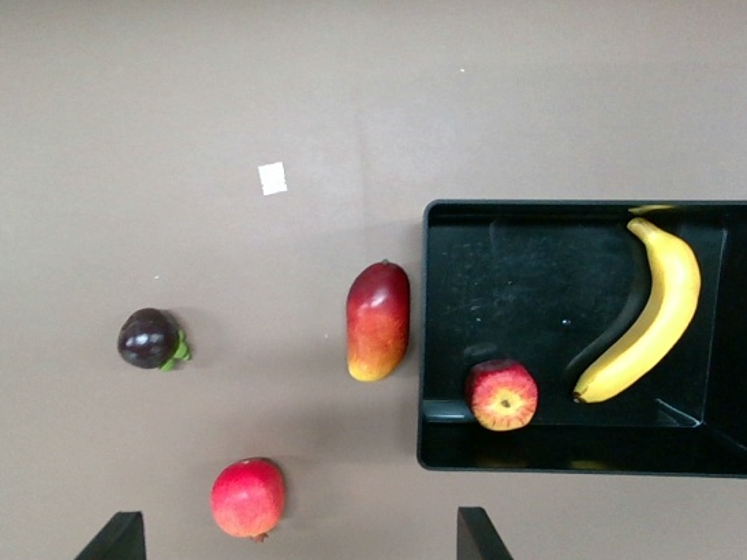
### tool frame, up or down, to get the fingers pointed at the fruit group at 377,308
up

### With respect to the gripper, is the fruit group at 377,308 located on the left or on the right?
right

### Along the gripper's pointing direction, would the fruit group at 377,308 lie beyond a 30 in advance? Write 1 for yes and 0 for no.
0

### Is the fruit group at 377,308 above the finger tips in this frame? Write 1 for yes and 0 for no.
1

